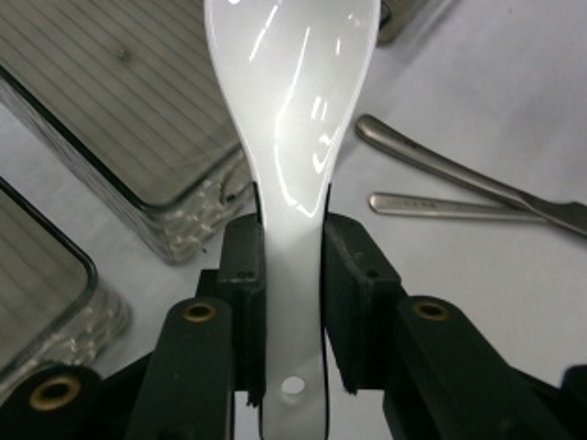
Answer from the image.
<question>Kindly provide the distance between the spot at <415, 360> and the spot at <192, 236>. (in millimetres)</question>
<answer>145 millimetres</answer>
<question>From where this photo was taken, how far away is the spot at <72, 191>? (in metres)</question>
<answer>0.215 metres</answer>
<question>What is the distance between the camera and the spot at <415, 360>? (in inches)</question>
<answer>2.4 inches</answer>
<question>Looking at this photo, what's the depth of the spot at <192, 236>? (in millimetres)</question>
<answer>190 millimetres</answer>
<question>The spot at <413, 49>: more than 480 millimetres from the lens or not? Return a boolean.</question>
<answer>False</answer>
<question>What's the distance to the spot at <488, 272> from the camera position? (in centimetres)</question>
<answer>24.0 centimetres</answer>
